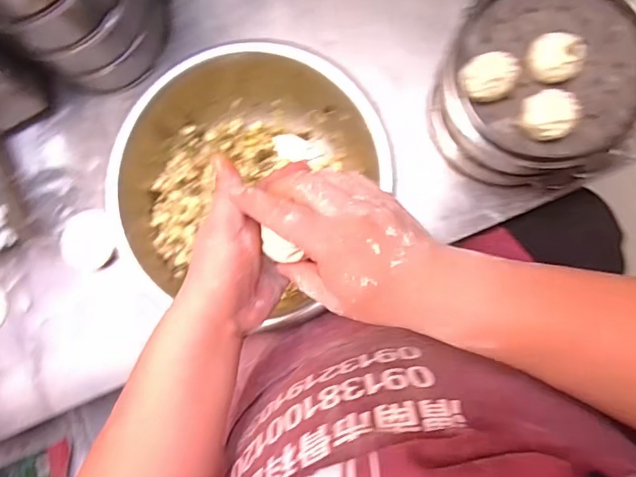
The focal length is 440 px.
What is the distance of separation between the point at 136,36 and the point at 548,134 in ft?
1.652

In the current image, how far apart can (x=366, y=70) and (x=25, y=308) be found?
23.20 inches

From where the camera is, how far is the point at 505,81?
425 mm

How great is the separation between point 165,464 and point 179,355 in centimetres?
7.0

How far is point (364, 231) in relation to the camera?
0.270 m

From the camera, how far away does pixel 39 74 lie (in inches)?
23.37

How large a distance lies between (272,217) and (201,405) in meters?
0.138

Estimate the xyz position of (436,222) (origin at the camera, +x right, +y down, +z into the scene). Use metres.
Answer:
(0.149, -0.020, 0.569)

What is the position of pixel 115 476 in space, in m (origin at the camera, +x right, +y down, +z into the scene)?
(-0.135, 0.158, 0.285)

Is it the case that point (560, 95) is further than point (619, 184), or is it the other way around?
point (619, 184)

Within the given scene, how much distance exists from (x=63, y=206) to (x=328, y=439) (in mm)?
530

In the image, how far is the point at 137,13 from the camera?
55.7 cm

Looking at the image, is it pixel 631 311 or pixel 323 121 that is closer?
pixel 631 311

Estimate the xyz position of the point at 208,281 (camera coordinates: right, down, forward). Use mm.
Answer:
(-73, 29, 292)

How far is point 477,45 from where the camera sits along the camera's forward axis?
18.30 inches

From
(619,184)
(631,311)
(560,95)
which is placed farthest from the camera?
(619,184)

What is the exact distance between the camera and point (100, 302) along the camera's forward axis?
615mm

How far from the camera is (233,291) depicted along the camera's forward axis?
0.297m

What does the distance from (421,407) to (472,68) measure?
32.1 cm

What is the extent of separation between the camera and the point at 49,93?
617 mm

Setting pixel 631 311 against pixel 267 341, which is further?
pixel 267 341

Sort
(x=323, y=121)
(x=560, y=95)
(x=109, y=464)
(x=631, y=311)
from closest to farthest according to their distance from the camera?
(x=631, y=311)
(x=109, y=464)
(x=560, y=95)
(x=323, y=121)

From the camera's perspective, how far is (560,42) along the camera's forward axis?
0.431m
